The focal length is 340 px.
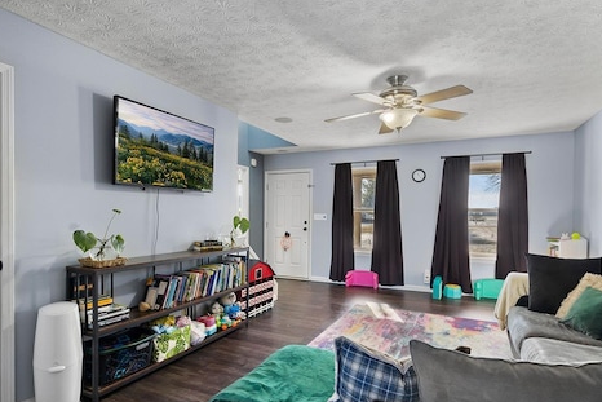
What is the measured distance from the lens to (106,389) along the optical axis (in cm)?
223

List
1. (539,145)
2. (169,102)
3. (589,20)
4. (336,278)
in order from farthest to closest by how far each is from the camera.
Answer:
(336,278), (539,145), (169,102), (589,20)

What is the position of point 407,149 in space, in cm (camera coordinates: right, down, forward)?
(176, -85, 573)

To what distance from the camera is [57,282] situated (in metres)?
2.25

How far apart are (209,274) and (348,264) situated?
3.32m

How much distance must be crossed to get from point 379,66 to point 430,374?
2.34 m

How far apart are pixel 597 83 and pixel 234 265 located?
12.3 ft

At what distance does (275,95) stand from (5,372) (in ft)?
9.67

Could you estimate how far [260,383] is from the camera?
149 centimetres

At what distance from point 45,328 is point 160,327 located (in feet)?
2.95

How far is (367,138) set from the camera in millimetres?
5361

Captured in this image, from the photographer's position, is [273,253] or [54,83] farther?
[273,253]

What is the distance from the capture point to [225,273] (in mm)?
3449

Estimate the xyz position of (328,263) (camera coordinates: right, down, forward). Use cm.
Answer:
(50, 115, 625)

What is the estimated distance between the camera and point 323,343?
325 cm

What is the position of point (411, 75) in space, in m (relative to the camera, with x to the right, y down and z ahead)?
(0.92, -1.04, 2.89)

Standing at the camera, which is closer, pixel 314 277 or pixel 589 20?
pixel 589 20

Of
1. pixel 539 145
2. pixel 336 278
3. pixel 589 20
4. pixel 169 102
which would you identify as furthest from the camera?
pixel 336 278

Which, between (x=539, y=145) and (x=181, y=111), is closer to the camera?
(x=181, y=111)

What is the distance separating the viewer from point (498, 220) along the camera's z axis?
205 inches

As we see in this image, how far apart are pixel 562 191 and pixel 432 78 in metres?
3.36

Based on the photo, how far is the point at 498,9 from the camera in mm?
1965

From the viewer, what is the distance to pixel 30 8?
6.54 ft
